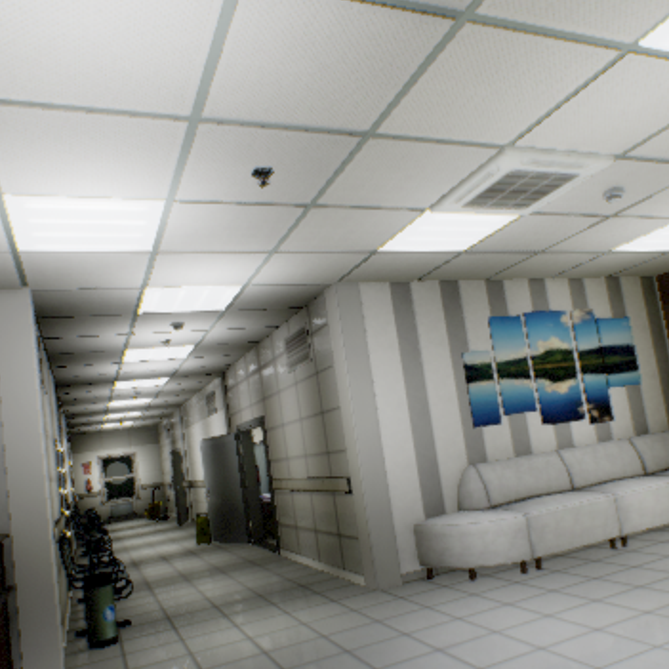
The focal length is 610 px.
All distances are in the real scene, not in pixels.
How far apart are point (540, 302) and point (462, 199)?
3.60 m

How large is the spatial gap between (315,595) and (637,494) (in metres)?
3.73

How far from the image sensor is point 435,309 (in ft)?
23.6

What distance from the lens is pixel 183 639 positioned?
5.38 metres

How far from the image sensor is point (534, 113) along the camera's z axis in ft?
12.0

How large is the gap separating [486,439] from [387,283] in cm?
217

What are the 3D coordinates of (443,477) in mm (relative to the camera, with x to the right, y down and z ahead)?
(1228, 1623, 6721)

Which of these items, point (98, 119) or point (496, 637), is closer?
point (98, 119)

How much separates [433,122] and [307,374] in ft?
14.9

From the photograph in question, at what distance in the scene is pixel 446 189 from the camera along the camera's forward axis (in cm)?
461

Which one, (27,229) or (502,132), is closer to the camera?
(502,132)

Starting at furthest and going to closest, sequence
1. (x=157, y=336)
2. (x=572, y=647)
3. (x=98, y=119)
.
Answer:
(x=157, y=336) > (x=572, y=647) > (x=98, y=119)

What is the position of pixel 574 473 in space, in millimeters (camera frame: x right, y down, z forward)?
(2872, 1675, 7086)

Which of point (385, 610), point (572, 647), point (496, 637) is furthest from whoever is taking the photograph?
point (385, 610)

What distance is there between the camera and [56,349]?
8.08 meters

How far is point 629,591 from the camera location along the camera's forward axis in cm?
483

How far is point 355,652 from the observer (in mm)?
4350

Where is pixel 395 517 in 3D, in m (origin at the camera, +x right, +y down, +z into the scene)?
(0.66, 1.98, 6.40)

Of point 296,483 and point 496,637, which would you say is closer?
point 496,637

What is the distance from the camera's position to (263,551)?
9.82 metres

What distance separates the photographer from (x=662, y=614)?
4.19m

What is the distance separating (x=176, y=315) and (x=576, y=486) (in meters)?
5.12

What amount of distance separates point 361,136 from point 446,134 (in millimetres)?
535
